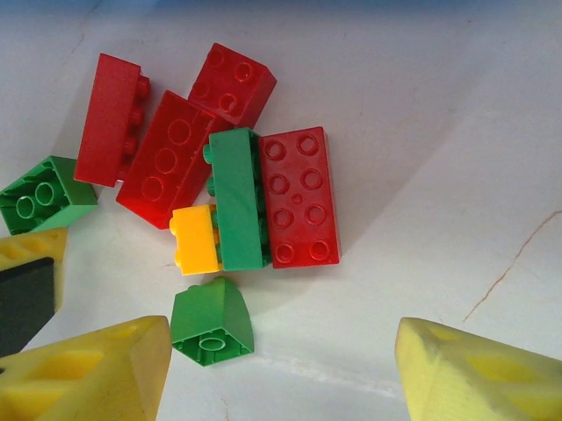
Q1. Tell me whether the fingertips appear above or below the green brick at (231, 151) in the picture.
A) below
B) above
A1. A

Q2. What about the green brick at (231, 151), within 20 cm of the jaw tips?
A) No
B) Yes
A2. B

